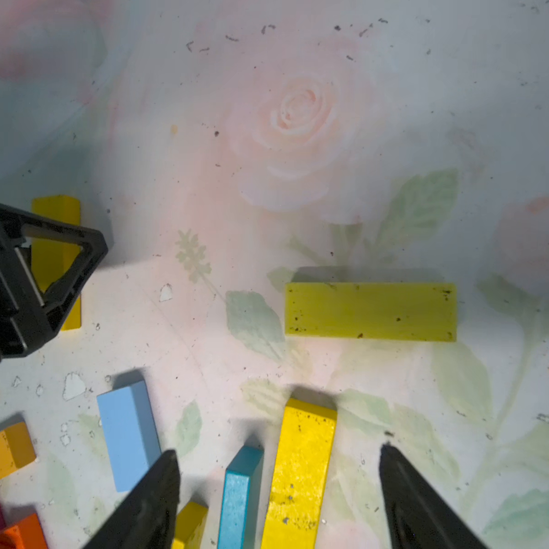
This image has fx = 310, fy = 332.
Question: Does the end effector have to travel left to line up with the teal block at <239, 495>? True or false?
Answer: True

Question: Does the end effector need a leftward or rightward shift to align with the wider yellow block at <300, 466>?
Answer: Right

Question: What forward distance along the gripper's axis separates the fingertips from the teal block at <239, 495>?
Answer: 40 millimeters

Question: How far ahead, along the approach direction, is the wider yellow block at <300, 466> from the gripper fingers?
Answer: 50 millimeters

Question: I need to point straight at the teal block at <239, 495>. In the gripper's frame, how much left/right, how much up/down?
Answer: Left 17 millimeters and down 86 millimeters

